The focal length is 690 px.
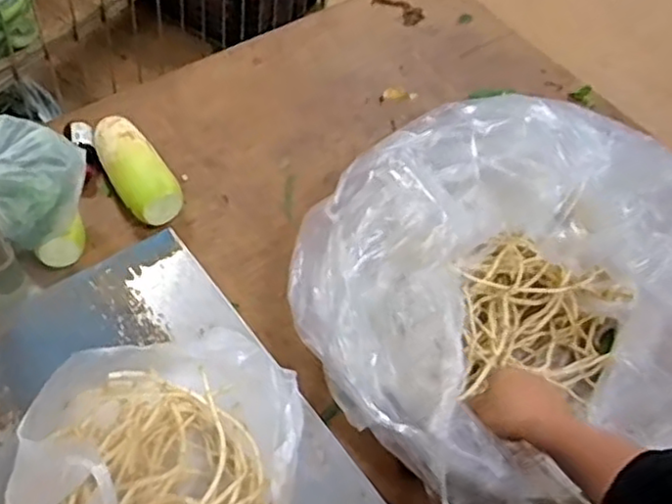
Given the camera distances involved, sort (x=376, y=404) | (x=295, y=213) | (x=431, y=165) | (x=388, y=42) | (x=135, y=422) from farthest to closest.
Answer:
(x=388, y=42), (x=295, y=213), (x=431, y=165), (x=376, y=404), (x=135, y=422)

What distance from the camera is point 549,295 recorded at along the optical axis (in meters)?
0.972

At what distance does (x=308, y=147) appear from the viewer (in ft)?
3.658

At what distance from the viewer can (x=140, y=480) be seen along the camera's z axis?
63.2 centimetres

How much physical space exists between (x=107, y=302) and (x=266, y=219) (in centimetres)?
32.5

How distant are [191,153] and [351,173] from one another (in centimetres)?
27.6

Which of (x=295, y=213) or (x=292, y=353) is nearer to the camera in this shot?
(x=292, y=353)

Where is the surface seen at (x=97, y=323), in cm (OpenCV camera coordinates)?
(-26.9, 8.0, 76.0)

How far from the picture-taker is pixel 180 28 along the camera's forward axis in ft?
6.010

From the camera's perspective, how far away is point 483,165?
0.871 meters

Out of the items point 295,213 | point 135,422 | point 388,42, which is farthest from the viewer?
point 388,42

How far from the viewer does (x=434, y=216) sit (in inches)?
31.04

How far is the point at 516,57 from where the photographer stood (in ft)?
4.265

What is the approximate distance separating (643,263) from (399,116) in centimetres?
50.1

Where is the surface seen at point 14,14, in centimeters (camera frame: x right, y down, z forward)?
(-56.9, -42.1, 119.8)

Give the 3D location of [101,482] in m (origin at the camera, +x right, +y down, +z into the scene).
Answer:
(-0.156, 0.154, 0.445)

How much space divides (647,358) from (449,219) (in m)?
0.309

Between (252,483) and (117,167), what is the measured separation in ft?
1.696

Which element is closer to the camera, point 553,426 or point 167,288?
point 553,426

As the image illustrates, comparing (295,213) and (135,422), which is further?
(295,213)

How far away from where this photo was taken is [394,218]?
771 mm

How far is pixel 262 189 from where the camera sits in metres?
1.069

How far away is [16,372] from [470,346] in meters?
0.546
